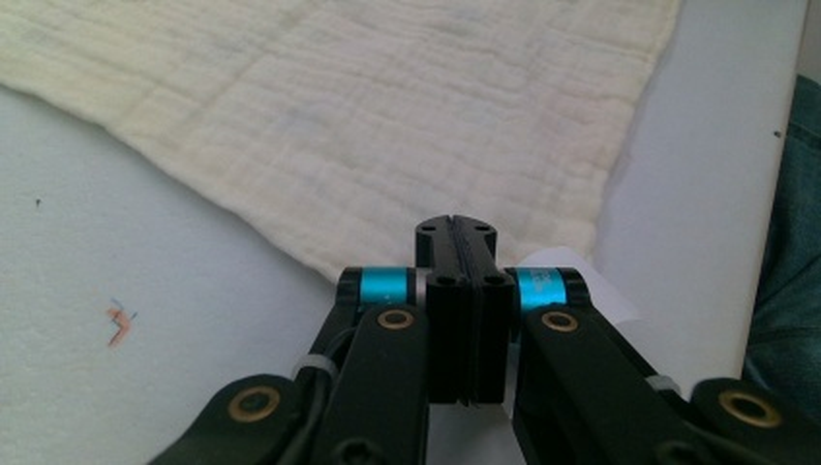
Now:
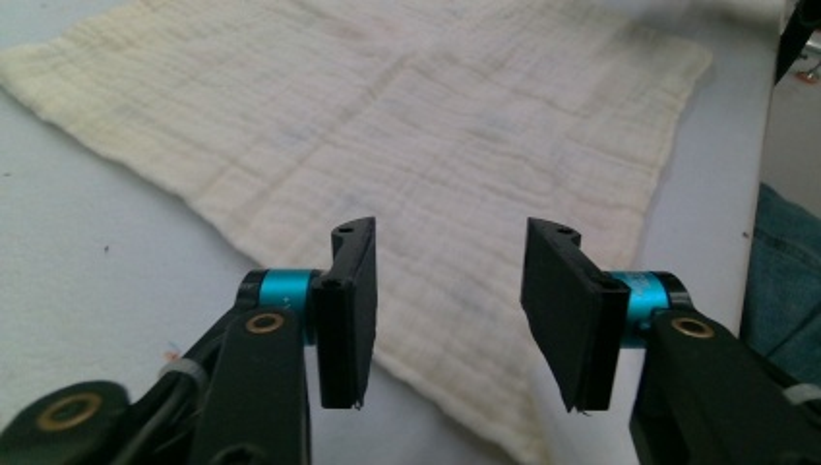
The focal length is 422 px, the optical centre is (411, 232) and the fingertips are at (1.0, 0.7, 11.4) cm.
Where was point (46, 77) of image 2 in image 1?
out of view
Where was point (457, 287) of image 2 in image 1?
[414, 196]
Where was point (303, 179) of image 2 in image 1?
[239, 95]
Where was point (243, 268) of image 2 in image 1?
[177, 197]
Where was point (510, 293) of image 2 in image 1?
[471, 199]
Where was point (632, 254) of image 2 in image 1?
[617, 149]
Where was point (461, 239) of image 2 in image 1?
[419, 144]
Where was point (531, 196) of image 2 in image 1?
[500, 93]
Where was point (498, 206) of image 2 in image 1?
[462, 106]
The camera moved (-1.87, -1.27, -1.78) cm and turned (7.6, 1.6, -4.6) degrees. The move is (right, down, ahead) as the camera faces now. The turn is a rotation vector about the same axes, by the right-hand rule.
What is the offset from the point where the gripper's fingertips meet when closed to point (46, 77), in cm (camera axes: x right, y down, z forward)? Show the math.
In image 1: out of view, so can't triangulate
Depth by eye: about 19.9 cm
Right of the camera: about -17.4 cm
Down from the camera: about -7.4 cm
From the fingertips = (right, down, depth) - fingertips = (-17.4, -7.4, 19.9) - (1.0, 0.7, 11.4) = (-18.4, -8.1, 8.5) cm
Is that point where the fingertips would close? no
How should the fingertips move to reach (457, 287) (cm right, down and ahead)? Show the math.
In image 1: (414, 196)
Lens distortion: small
Without the rotation = (414, 196) rotated by (-7.6, -1.6, 4.6) degrees = (403, 252)
Parallax in x = 403 - 457 = -54 px
Pixels from centre = 403 - 411 = -8 px
Depth = (focal length * move right - pixels from centre * move ahead) / parallax = (422 * (-1.87) - (-8) * (-1.78)) / (-54) = (-789.14 - 14.24) / (-54) = -803.38 / (-54) = 14.9 cm
Right of the camera = (x - centre x) * depth / focal length = (457 - 411) * 14.9 / 422 = 1.6 cm
Down from the camera = (y - centre y) * depth / focal length = (287 - 232) * 14.9 / 422 = 1.9 cm
From the fingertips = (right, down, depth) - fingertips = (1.6, 1.9, 14.9) - (1.0, 0.7, 11.4) = (0.6, 1.2, 3.5) cm
Is that point where the fingertips would close? no
